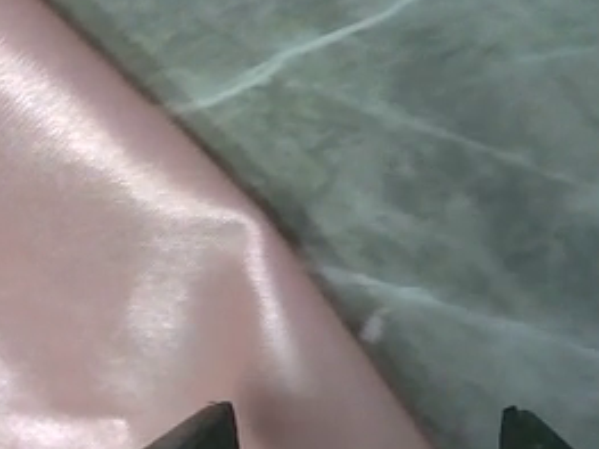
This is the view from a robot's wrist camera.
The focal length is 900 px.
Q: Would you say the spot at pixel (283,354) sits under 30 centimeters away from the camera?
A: Yes
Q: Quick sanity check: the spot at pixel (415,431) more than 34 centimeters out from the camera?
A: No
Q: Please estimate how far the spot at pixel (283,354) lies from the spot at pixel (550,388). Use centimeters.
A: Approx. 5.0 centimeters
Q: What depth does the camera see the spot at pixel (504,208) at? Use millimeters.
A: Approx. 149 millimeters
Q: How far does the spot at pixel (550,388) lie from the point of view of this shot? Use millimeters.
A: Approx. 163 millimeters
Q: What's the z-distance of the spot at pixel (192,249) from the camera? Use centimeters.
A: Approx. 15.5 centimeters
